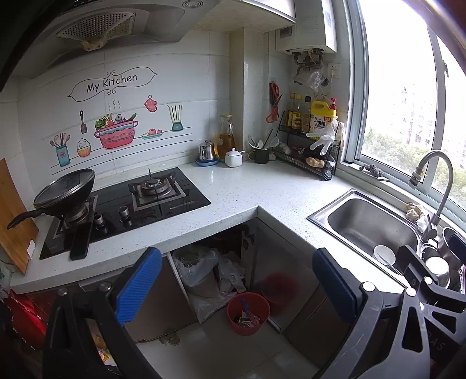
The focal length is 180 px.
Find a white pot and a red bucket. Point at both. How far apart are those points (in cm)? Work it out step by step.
White pot: pixel (233, 158), depth ~ 91.3 cm
Red bucket: pixel (259, 307), depth ~ 83.9 cm
Gap in the image plane ~ 82.0 cm
Depth gap = 91.3 - 83.9 = 7.4 cm
Distance = sqrt(gap in the image plane**2 + depth gap**2) = sqrt(82.0**2 + 7.4**2) = 82.3 cm
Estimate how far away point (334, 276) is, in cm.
7.5
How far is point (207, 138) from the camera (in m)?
1.022
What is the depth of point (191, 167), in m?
0.951
